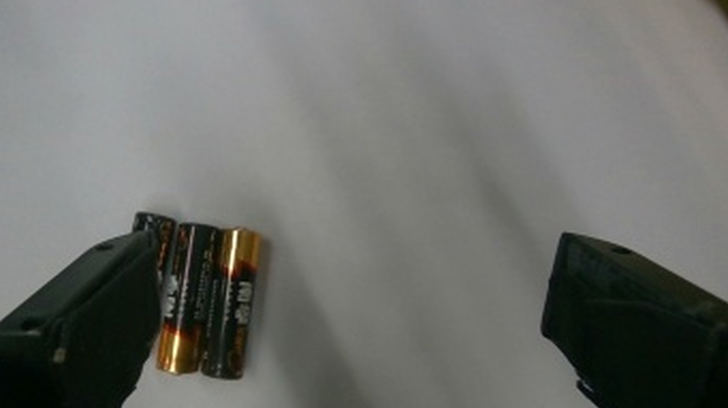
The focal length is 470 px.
[request] What's the biggest dimension of the battery @ (x=238, y=259)?
A: 0.01 m
B: 0.02 m
C: 0.05 m
D: 0.10 m
[reply] C
[request] Estimate how far from the lens the battery @ (x=238, y=259) is.
A: 0.16 m
B: 0.10 m
[reply] A
